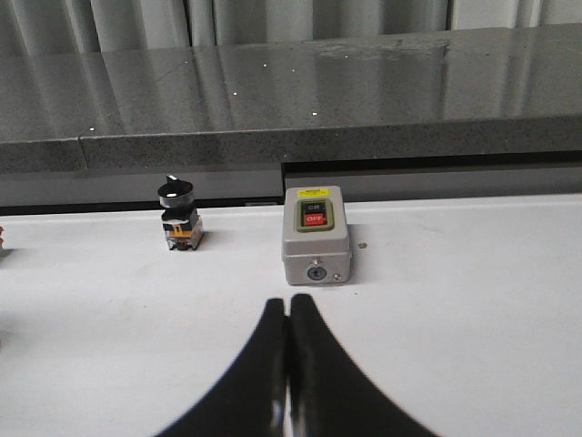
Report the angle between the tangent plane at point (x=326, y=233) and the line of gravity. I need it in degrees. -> 80 deg.
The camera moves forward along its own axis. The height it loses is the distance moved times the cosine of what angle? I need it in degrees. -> 60 deg.
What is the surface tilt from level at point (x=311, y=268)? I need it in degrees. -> 88 deg.
